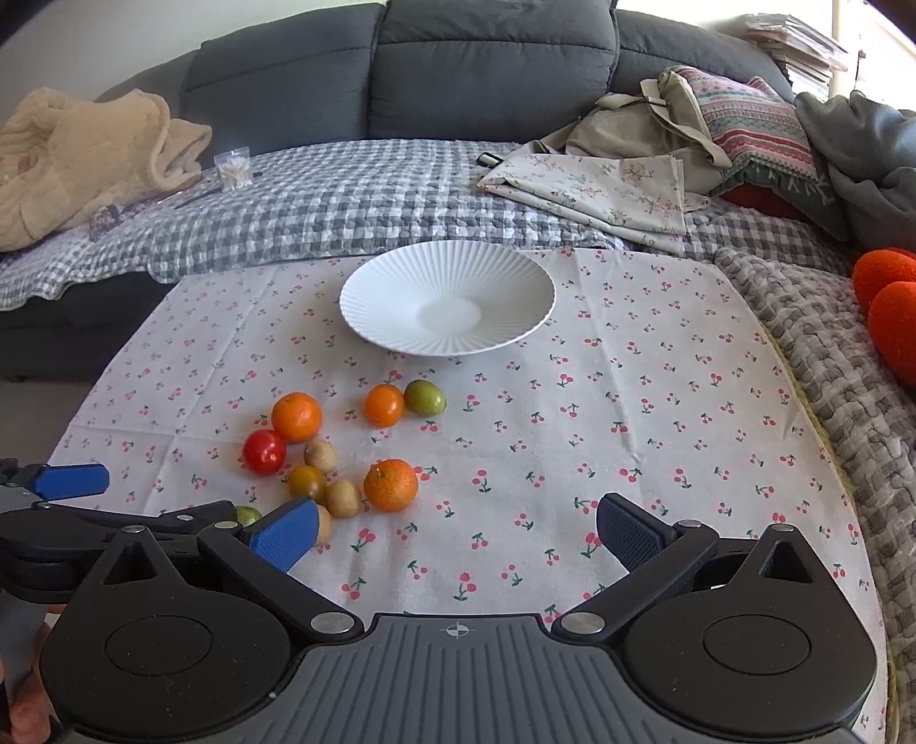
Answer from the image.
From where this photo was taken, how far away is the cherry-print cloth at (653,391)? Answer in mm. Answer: 363 millimetres
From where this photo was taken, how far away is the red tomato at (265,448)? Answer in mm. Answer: 300 millimetres
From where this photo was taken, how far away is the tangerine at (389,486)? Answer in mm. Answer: 274 millimetres
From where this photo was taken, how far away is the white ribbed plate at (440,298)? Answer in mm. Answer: 460 millimetres
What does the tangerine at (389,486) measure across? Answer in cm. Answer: 3.7 centimetres
